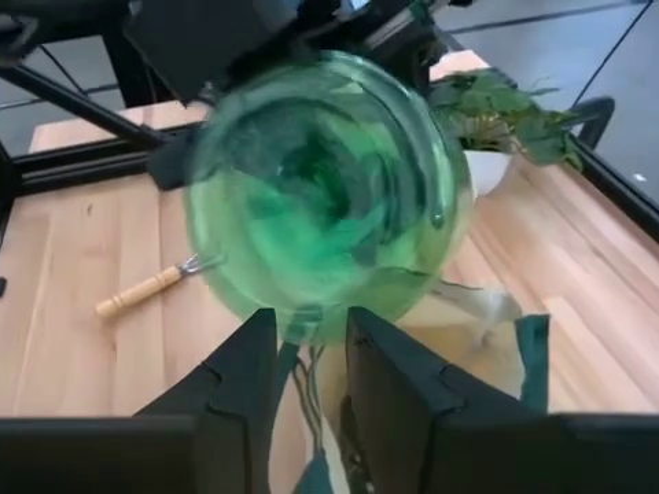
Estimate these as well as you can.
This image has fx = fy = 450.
* **left or right from the jaws to the wooden handle:** left
* **forward distance from fingertips along the approach axis to the wooden handle (centimeters):** 33.8
